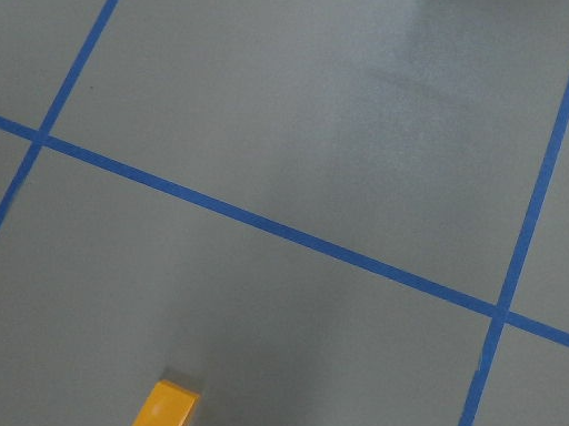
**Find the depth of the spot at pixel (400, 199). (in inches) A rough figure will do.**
16 inches

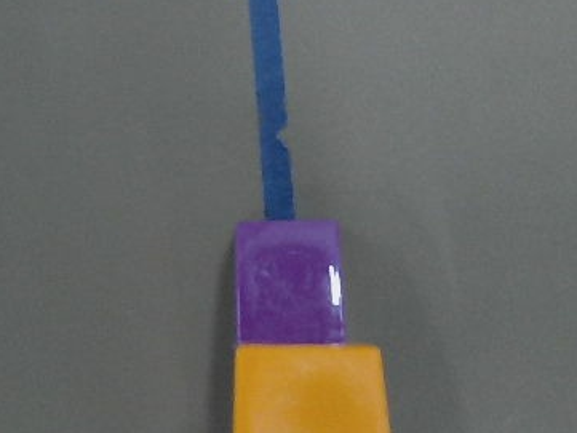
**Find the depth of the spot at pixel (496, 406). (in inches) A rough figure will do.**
10 inches

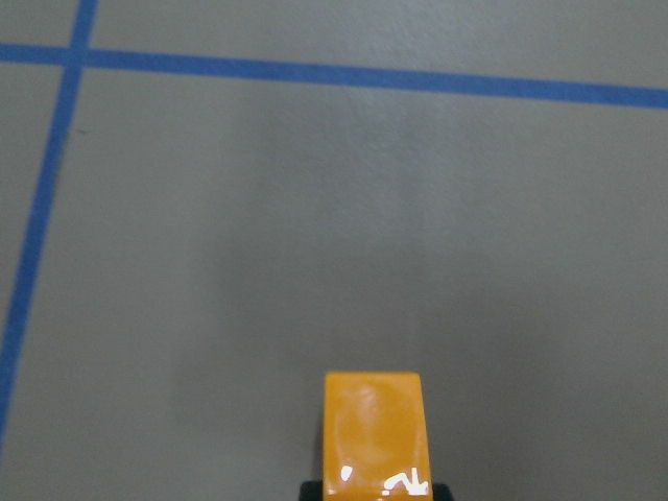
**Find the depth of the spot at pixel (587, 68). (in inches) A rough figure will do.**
9 inches

